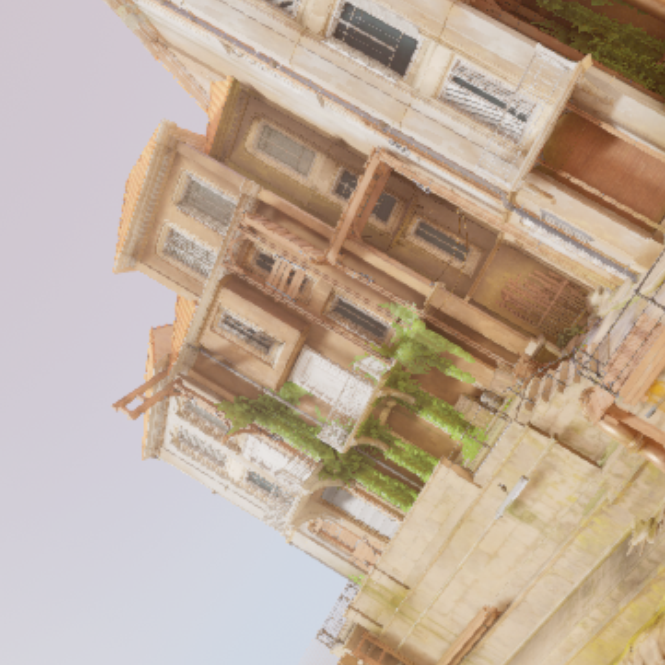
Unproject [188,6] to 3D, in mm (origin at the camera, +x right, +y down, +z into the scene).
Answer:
(-4236, -9702, 20497)

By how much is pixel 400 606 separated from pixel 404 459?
19.5 feet

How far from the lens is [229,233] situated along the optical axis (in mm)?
24914

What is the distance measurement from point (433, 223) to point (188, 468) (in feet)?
54.6

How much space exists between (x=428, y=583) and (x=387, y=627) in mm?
2905

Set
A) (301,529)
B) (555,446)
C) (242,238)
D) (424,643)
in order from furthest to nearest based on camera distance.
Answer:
(301,529), (242,238), (424,643), (555,446)

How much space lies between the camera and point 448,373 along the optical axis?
73.6 feet

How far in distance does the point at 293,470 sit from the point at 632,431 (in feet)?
47.2

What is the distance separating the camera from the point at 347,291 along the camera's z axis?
23.7 metres

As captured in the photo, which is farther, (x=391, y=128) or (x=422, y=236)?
(x=422, y=236)

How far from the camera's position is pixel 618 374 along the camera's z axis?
43.1 feet

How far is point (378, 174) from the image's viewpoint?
78.0 feet

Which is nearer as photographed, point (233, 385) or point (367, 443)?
point (367, 443)

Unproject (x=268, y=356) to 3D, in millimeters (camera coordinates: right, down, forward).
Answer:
(-2622, 1170, 25274)

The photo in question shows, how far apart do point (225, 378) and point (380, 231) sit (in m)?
9.16

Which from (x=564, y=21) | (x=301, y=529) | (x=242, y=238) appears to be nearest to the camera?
(x=564, y=21)

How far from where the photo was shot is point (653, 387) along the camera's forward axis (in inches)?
462

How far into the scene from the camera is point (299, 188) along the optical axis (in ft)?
85.2

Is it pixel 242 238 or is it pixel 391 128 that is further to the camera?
pixel 242 238

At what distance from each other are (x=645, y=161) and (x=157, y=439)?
2391 cm

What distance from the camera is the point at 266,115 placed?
25.9 meters

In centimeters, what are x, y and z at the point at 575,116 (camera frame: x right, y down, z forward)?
(682, -586, 1694)

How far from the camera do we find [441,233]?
80.5 feet
